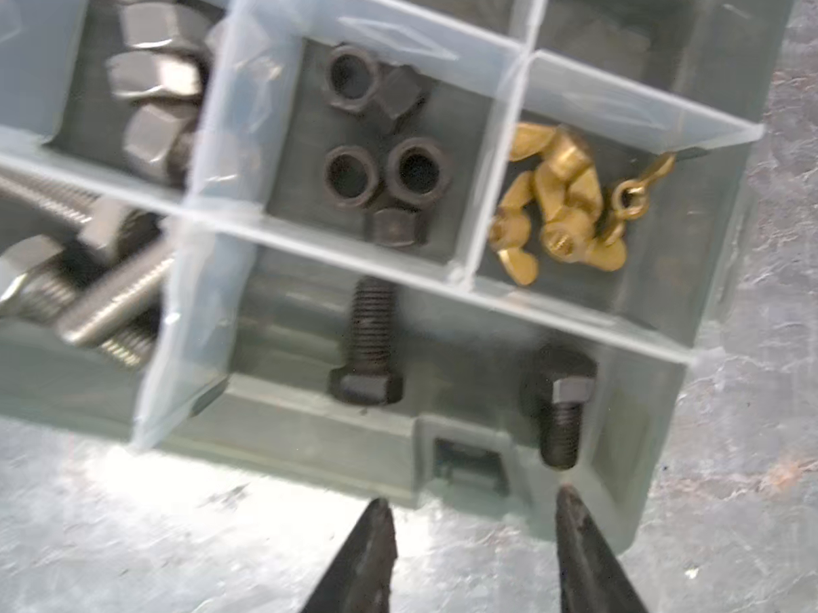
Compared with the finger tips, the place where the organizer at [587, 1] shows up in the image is higher.
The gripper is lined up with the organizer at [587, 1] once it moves 4.2cm right and 9.5cm up.
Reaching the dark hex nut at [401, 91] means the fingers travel 2.5cm left, 6.9cm up and 9.7cm forward.
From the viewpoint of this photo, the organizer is 17.6cm away.
